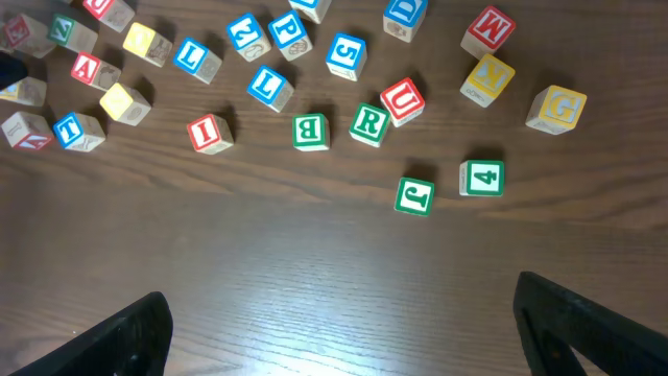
Fill the blank with left or right so the sentence is correct for the camera view: 'The gripper is not to the ___ of the yellow block at (493,73).'
(A) right
(B) left

A

Reading the image from its top edge downward, does the green-framed block at (415,191) come after the yellow block at (493,73)?
(A) yes
(B) no

A

Cropping slivers off the image's lower edge, which object is lost sooner, the yellow block at (493,73) or the green-framed block at (415,191)?
(A) the green-framed block
(B) the yellow block

A

